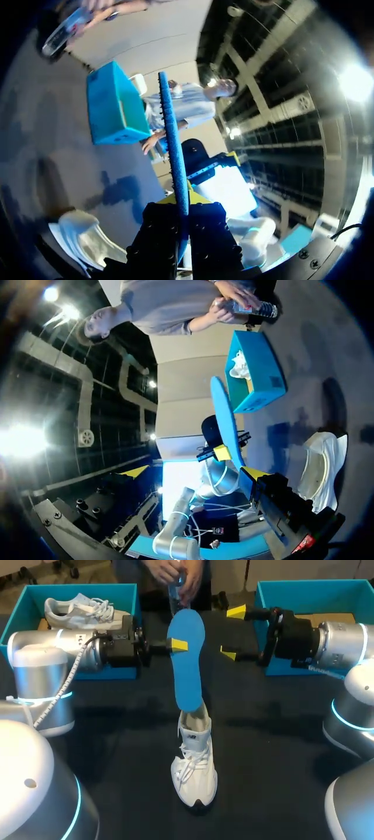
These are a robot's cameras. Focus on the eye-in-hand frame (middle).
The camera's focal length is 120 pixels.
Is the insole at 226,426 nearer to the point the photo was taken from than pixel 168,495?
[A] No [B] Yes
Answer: [B]
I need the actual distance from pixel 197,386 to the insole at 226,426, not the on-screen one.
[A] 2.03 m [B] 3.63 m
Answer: [A]
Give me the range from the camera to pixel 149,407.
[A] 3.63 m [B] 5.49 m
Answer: [B]
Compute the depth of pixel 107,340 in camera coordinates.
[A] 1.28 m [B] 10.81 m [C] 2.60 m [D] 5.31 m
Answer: [C]
